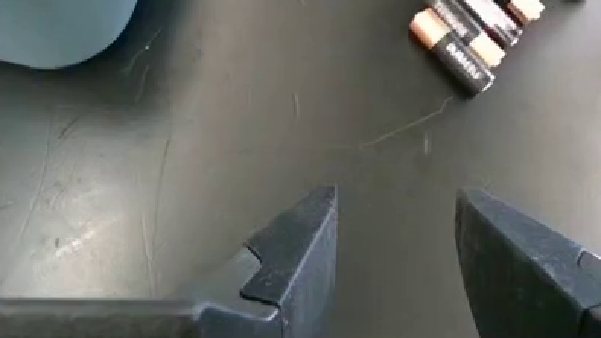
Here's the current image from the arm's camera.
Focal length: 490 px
(1) Does the hand's line of travel pass the silvery-black battery @ (484, 8) at a distance of 0.05 m or less? Reply YES or NO.
Solution: NO.
(2) how much do we shift the wrist sideways to center the fingers on the teal bin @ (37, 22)
Measure in metres.
Solution: 0.107 left
(3) fingertips to the teal bin, forward component along the tool axis only (metres)? Digits only.
Solution: 0.055
(4) From the gripper's perspective, how far above or below its aim is the teal bin (metres)?
Solution: 0.034 up
